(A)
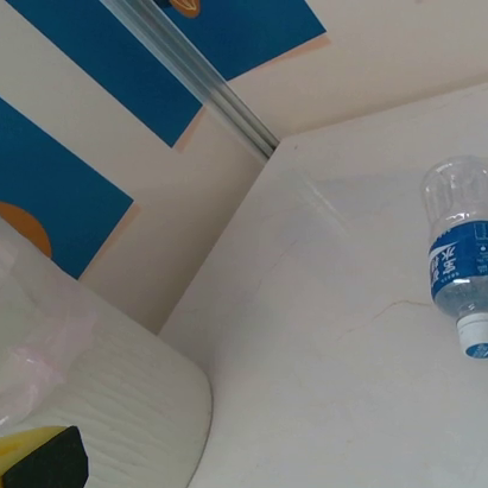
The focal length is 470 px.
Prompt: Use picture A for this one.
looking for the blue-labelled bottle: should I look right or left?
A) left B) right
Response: B) right

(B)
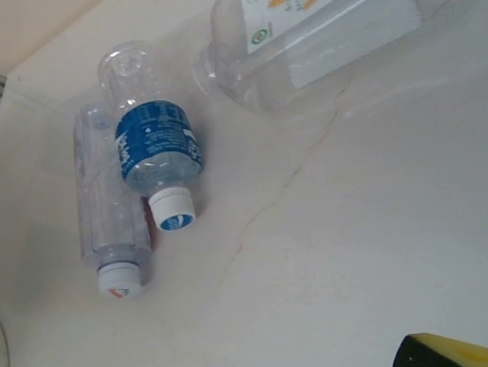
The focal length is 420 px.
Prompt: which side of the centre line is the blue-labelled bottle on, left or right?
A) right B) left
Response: B) left

